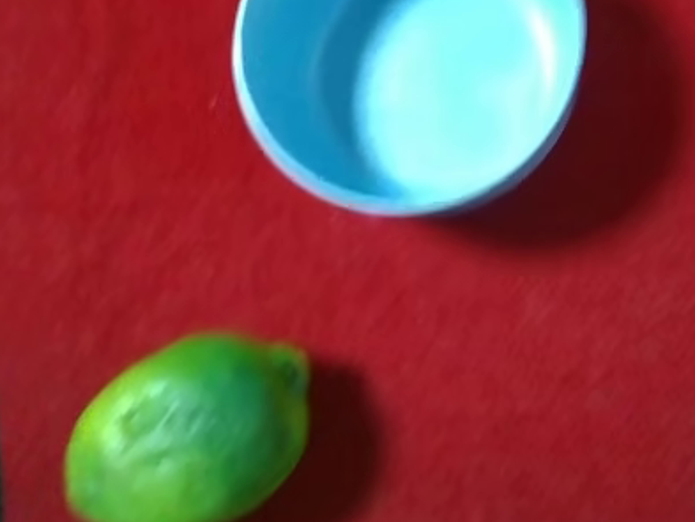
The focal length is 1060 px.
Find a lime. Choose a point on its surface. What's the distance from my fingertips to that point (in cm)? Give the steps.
Where the fingertips would meet: pixel (414, 430), depth ~ 12.0 cm
Lime: pixel (186, 439), depth ~ 33.1 cm
Ahead = object depth - fingertip depth = 33.1 - 12.0 = 21.1 cm
Right of the fingertips ~ -6.2 cm
Down from the fingertips ~ 5.7 cm
Straight-line distance = sqrt(ahead**2 + right**2 + down**2) = sqrt(21.1**2 + (-6.2)**2 + 5.7**2) = 22.7 cm
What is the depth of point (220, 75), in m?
0.415
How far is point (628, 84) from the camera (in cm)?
37.8
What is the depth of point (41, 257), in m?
0.420
